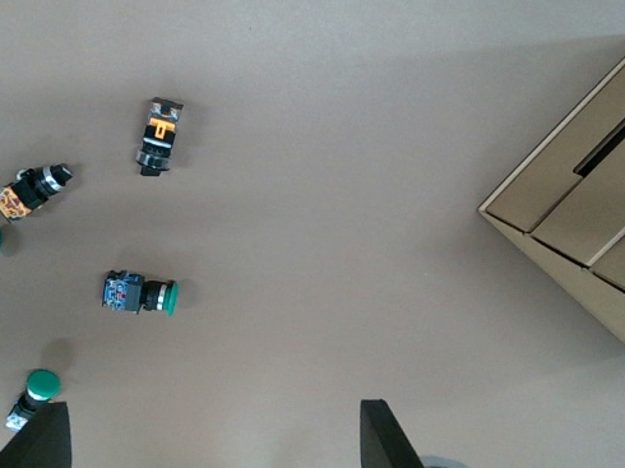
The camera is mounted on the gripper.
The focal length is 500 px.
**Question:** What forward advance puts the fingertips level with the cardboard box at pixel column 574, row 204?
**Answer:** Ignoring sideways offset, the cardboard box at pixel column 574, row 204 is ahead of the fingertips along the approach axis by 28 cm.

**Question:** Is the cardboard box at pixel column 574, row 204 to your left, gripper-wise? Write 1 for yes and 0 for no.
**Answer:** 0

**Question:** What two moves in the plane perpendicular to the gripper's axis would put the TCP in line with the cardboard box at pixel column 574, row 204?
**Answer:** The alignment correction needed for the cardboard box at pixel column 574, row 204 in the end effector's frame is 31 cm to the right and 5 cm up.

